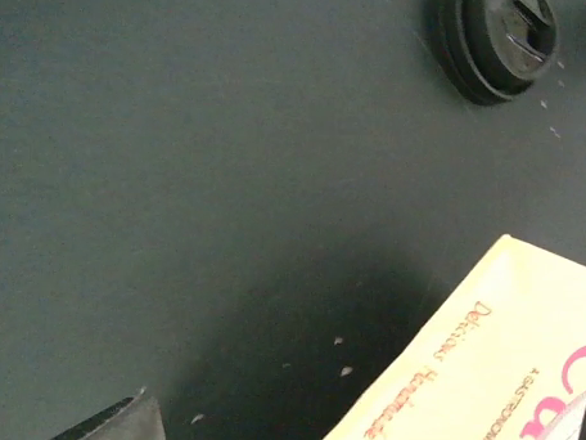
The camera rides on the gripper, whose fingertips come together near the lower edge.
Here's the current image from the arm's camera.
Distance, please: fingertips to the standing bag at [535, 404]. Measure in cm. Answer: 12.0 centimeters
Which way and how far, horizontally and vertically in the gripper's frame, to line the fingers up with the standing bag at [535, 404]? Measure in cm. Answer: right: 6.2 centimeters, down: 6.6 centimeters
